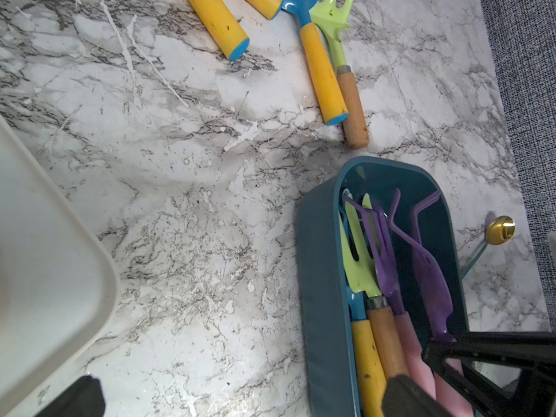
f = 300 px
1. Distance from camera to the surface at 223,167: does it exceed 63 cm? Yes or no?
No
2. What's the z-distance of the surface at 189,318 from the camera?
About 21 cm
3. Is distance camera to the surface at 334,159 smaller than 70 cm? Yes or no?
Yes
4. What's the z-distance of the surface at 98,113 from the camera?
About 20 cm
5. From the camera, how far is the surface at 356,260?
About 28 cm
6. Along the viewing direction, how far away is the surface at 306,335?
About 26 cm
